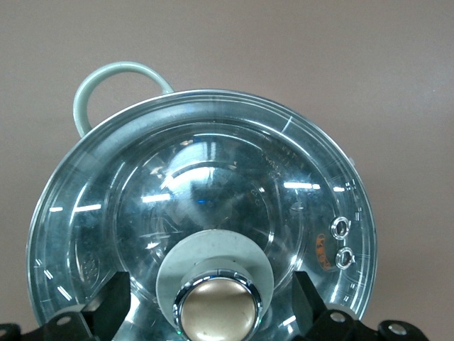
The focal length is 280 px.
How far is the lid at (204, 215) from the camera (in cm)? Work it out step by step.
True span ≈ 23.1 cm
Edge pixels: (34, 215), (372, 215)
Span in pixels = 372 - 34 = 338 px
Distance = focal length * true span / span in pixels = 280 * 23.1 / 338 = 19.1 cm
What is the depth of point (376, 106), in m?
0.33
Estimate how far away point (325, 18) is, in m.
0.32
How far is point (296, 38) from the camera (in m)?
0.32
